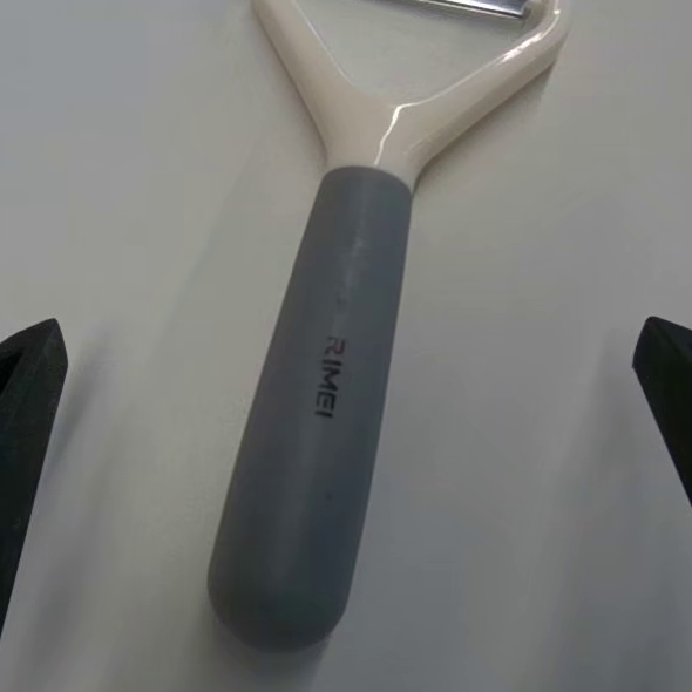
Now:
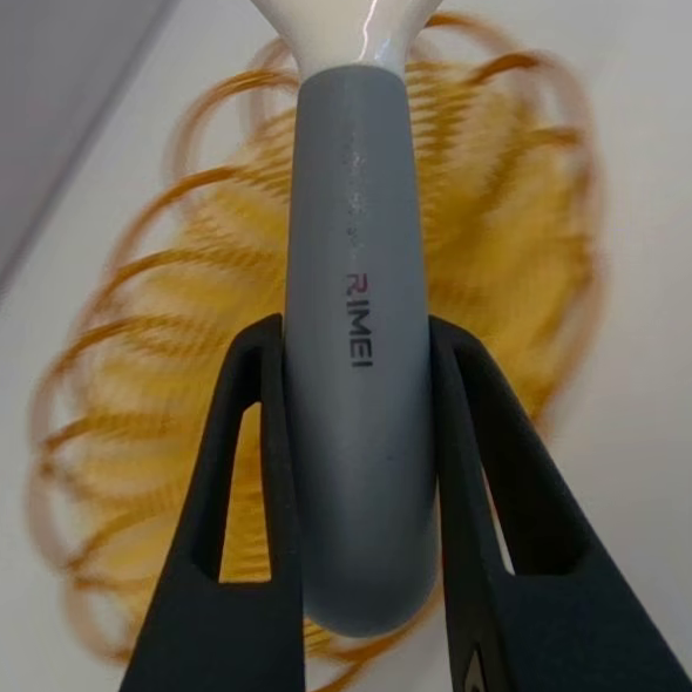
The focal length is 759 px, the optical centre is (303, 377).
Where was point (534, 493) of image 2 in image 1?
on the gripper
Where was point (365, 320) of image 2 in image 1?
moved
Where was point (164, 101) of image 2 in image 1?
out of view
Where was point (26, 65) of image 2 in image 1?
out of view
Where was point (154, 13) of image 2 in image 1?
out of view
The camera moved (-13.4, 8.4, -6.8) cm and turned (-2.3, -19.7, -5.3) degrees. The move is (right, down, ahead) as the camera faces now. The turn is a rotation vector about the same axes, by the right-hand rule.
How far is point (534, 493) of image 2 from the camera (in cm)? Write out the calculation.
In image 1: it moves with the camera, so can't triangulate
Depth ~ 8.8 cm
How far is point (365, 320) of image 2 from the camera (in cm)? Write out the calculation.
In image 1: it moved, so can't triangulate
Depth ~ 10.8 cm
